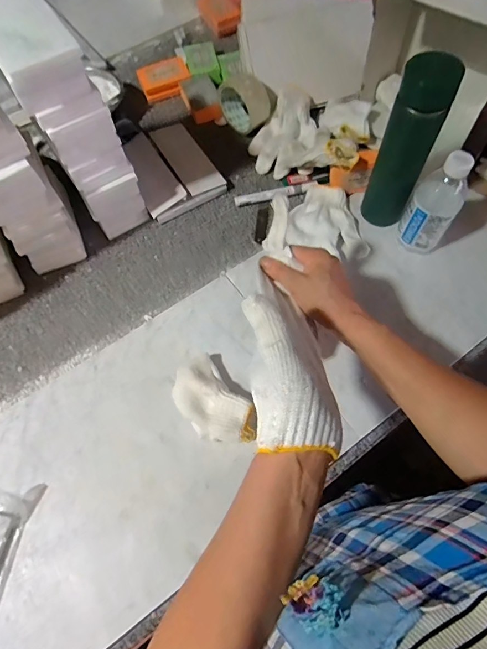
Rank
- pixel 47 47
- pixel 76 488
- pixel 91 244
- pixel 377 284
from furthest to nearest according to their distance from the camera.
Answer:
1. pixel 91 244
2. pixel 377 284
3. pixel 76 488
4. pixel 47 47

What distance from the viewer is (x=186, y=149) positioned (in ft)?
2.322

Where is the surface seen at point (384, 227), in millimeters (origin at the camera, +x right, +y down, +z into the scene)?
(227, -156, 630)

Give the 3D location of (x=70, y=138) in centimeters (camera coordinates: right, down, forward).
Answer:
(-20.8, -22.4, 48.5)

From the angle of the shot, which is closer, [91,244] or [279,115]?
[91,244]

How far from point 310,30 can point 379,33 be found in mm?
124

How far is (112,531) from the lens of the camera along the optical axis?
460mm

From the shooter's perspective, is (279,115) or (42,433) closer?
(42,433)

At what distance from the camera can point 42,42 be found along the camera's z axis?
408 mm

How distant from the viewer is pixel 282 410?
274mm

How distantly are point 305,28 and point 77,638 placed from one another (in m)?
0.930

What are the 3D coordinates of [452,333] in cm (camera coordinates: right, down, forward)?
(29.7, 1.3, 54.9)

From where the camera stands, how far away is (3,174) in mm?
465

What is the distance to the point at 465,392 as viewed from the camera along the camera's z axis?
1.145ft

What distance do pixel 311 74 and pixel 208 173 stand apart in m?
0.283

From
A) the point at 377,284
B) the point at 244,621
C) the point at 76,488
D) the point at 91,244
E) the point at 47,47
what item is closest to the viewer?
the point at 244,621

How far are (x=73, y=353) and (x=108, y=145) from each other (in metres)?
0.286

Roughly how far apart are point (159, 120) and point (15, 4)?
13.93 inches

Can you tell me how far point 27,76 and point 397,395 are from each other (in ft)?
1.618

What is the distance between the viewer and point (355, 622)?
0.185m

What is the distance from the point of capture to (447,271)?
1.953 feet

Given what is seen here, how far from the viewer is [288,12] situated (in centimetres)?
68.3

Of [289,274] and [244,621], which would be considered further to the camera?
[289,274]
